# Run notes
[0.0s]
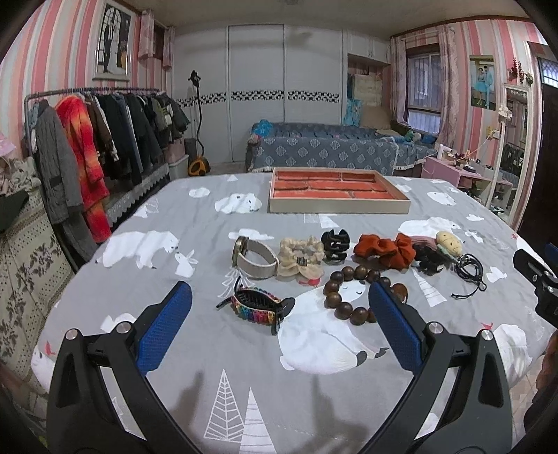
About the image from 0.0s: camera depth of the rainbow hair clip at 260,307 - 9 in.
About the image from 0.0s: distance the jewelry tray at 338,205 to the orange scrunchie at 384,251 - 8 in.
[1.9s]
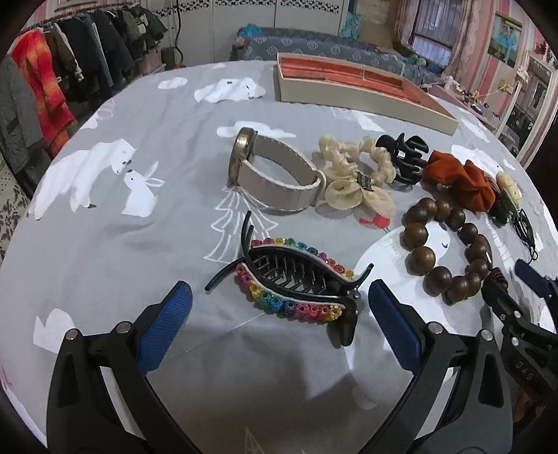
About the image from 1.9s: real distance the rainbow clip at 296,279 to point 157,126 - 9 in.
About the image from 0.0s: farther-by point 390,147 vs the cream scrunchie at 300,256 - 56 in.
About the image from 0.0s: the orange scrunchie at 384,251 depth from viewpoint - 11 in.
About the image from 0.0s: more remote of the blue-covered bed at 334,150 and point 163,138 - Point 163,138.
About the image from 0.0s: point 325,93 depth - 126 in.
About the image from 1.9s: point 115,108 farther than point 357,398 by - 7 in.
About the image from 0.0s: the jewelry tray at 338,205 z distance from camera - 18 in.
